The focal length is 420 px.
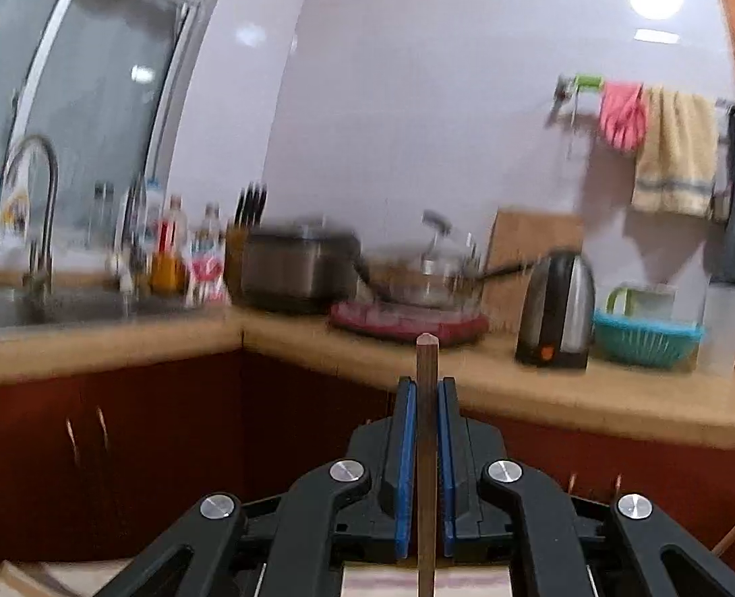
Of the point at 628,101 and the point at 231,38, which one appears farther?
the point at 231,38

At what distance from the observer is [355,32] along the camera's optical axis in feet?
4.550

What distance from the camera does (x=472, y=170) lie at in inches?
46.50

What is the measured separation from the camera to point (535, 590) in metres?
0.047

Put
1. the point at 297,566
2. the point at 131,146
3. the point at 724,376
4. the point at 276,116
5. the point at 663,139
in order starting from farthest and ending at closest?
the point at 276,116
the point at 131,146
the point at 663,139
the point at 724,376
the point at 297,566

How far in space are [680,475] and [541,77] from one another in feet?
3.704

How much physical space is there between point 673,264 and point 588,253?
0.252 meters

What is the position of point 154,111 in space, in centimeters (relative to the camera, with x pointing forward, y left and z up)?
(127.7, 80.6, 66.6)

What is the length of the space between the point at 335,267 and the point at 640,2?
1288 mm

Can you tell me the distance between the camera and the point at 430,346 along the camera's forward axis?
10.6 cm

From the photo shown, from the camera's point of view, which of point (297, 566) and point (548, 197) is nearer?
point (297, 566)

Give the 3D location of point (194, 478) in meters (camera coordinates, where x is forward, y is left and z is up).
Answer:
(0.764, 0.373, -0.372)

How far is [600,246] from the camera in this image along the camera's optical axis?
39.52 inches

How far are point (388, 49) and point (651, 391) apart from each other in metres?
1.361

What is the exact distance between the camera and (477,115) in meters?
1.165

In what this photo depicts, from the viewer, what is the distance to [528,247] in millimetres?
1077

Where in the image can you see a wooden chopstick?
(425, 500)

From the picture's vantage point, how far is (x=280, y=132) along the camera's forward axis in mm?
1558
